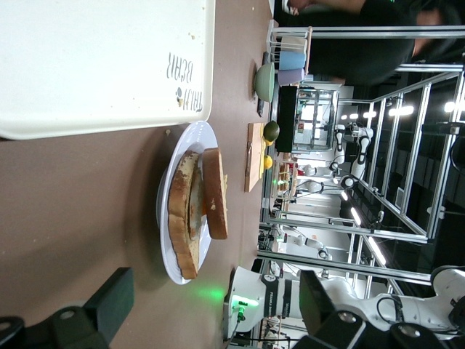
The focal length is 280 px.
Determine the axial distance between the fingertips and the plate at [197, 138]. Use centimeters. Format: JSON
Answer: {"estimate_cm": 22.4}
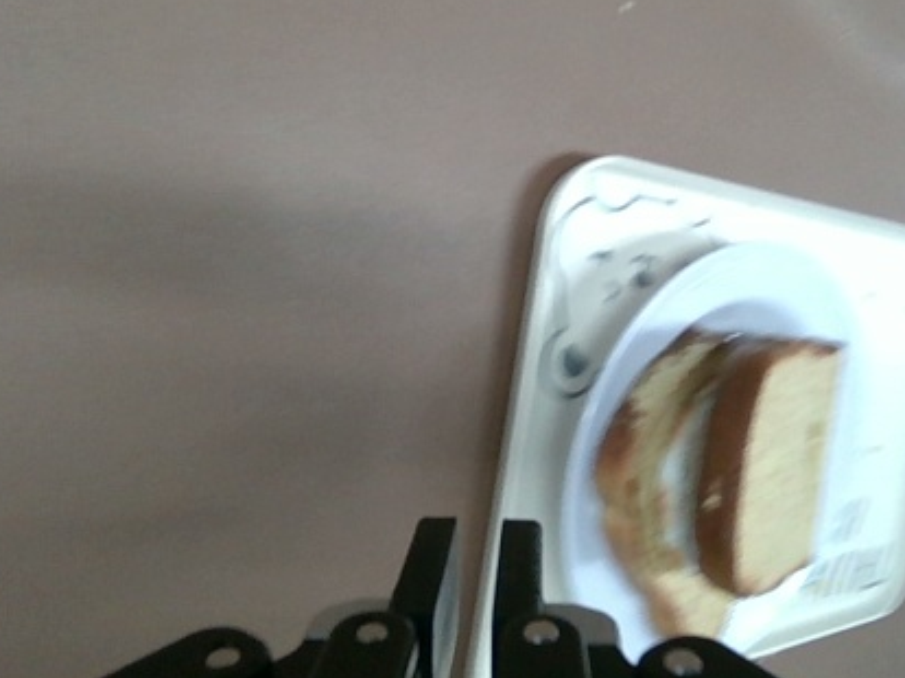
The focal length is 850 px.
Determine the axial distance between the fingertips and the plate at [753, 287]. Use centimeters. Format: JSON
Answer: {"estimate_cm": 30.3}
